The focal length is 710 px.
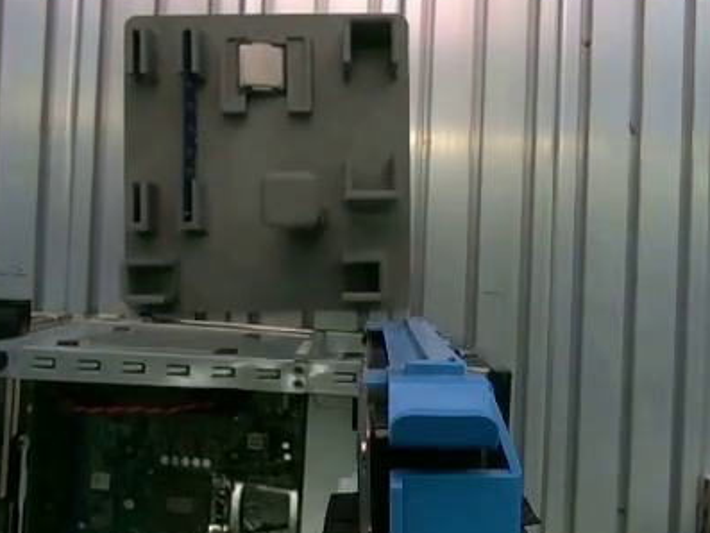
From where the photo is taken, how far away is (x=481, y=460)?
11.8 centimetres

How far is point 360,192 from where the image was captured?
0.481m

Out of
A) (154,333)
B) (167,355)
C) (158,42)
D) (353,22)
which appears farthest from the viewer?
(158,42)

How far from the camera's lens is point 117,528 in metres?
0.510

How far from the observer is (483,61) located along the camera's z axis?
527 mm

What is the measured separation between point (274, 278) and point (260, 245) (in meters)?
0.026

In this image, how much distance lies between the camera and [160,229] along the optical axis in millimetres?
518

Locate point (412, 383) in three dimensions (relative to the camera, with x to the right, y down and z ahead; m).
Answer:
(0.010, 0.021, 0.128)

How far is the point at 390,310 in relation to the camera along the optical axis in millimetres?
520

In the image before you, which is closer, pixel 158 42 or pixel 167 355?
pixel 167 355

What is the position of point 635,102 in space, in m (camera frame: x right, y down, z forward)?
(0.212, -0.124, 0.526)

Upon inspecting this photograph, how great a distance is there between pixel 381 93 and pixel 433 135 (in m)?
0.049

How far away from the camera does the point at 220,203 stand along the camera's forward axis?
518mm

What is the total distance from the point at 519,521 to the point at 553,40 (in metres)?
0.481

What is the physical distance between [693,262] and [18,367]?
456 millimetres

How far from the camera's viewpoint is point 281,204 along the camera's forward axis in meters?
0.380

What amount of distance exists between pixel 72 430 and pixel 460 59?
1.261 ft

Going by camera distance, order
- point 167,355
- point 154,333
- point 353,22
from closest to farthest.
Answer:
point 167,355 → point 154,333 → point 353,22

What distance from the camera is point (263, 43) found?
511 mm

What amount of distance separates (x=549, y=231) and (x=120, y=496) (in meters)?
0.365

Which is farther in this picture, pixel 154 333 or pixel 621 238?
pixel 621 238

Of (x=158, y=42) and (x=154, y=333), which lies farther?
(x=158, y=42)

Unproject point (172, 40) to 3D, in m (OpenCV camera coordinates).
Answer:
(-0.133, -0.165, 0.518)
